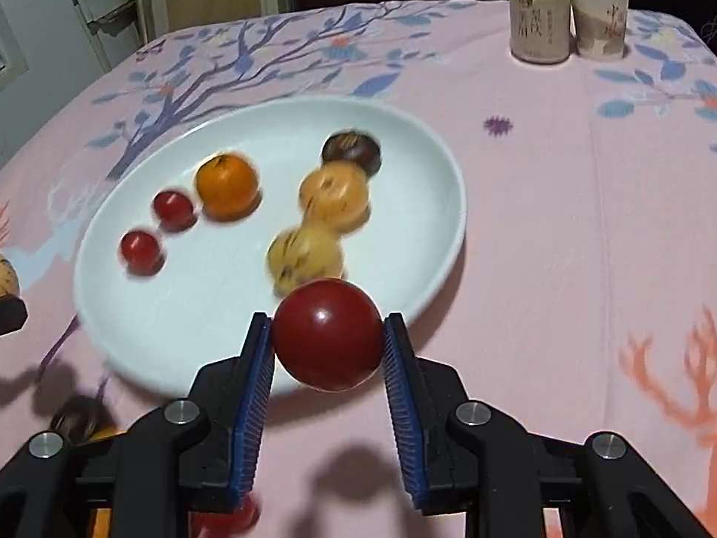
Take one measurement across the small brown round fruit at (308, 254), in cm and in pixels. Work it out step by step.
Real size ≈ 4.0 cm
Opposite edges: (268, 268), (338, 244)
Size in the image = √((338 − 268)² + (268 − 244)²) = 74 px
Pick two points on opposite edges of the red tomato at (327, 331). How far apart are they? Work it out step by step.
Real size ≈ 3.1 cm
Opposite edges: (327, 279), (327, 391)
Size in the image = 391 − 279 = 112 px
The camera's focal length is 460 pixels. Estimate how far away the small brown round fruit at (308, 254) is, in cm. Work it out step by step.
Distance from the camera = focal length × real size ÷ size in the image = 460 × 4.0 ÷ 74 = 24.9 cm
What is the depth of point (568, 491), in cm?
6.4
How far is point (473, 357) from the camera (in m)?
0.21
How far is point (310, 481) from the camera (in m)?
0.18
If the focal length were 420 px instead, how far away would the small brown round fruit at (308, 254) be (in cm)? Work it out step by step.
Distance from the camera = focal length × real size ÷ size in the image = 420 × 4.0 ÷ 74 = 22.7 cm
